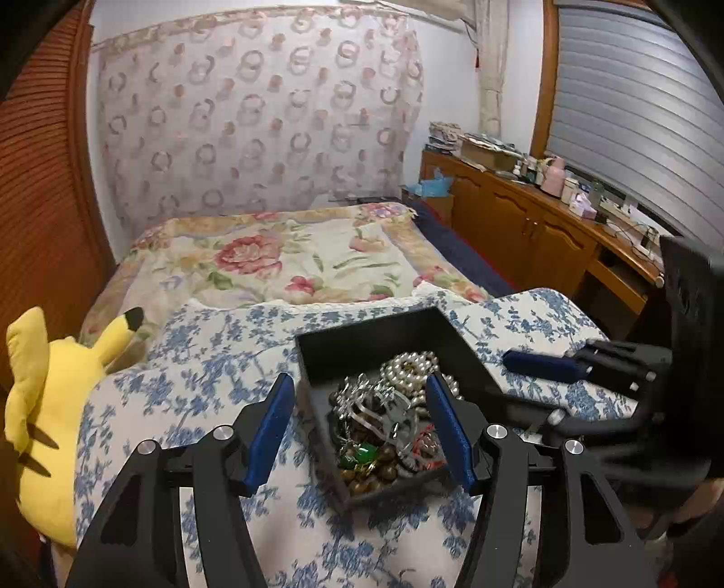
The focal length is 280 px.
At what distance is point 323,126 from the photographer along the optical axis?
5.228ft

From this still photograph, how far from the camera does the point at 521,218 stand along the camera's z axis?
1283 millimetres

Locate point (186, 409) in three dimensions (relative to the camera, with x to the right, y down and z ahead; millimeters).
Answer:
(-157, 91, 202)

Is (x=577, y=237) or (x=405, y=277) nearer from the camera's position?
(x=405, y=277)

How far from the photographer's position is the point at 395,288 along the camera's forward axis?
0.830 m

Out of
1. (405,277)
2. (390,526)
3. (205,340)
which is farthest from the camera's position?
(405,277)

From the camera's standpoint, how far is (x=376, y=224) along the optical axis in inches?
46.48

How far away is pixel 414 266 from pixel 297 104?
1.426 m

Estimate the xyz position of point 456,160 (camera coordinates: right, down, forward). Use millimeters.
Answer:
(658, -1023, 1656)

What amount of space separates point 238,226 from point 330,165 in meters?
0.998

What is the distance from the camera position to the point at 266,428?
0.264 ft

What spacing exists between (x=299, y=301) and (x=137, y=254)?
75.9 cm

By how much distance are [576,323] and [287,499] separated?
430 mm

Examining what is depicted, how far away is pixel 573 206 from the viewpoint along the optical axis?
1.042 meters

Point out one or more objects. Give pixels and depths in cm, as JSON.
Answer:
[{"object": "blue-flowered quilt", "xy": [204, 362], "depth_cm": 24.4}, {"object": "black box", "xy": [362, 335], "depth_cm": 22.9}]

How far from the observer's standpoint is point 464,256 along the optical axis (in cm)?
103.0

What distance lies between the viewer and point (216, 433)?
6.9 centimetres

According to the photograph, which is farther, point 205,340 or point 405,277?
point 405,277
